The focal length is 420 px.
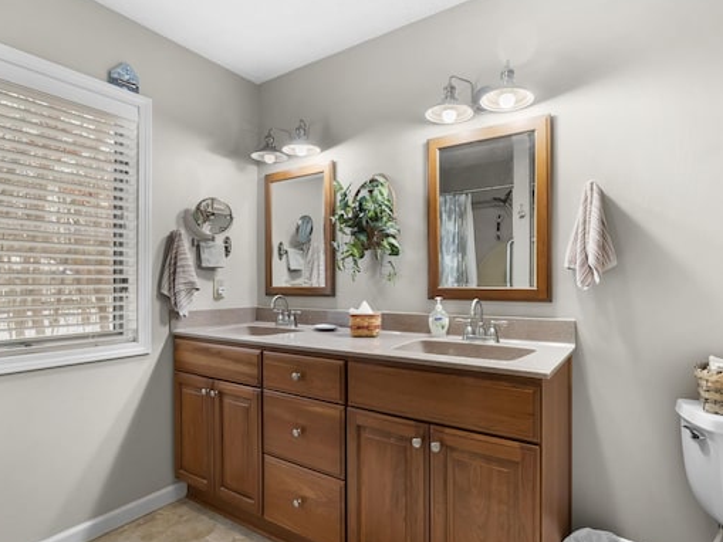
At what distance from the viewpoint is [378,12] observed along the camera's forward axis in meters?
2.10

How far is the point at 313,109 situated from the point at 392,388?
1.82 meters

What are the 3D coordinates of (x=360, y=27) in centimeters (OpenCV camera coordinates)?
(0, -130, 223)

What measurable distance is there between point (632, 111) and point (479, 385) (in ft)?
4.03

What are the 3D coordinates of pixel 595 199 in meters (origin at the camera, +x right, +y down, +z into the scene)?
(0.92, -0.28, 1.56)

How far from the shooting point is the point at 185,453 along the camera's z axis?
233 cm

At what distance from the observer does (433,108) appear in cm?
188

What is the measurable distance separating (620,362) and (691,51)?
3.91 feet

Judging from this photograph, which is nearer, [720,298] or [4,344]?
[720,298]

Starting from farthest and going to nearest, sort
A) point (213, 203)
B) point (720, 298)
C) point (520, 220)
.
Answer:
1. point (213, 203)
2. point (520, 220)
3. point (720, 298)

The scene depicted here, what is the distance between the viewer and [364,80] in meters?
2.35

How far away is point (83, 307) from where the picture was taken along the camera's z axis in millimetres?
2061

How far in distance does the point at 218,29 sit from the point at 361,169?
106 cm

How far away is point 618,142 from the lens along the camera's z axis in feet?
5.20

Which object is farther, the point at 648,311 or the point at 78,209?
the point at 78,209

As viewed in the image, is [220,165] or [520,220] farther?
[220,165]

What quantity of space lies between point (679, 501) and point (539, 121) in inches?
61.9

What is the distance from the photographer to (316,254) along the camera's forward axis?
2564mm

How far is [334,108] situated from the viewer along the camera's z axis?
2.48 metres

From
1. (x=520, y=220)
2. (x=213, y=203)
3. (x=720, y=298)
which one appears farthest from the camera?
(x=213, y=203)

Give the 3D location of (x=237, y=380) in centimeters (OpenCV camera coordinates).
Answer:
(-58, 52, 202)

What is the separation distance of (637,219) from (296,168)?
191 cm

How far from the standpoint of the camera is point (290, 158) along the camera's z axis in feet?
8.79
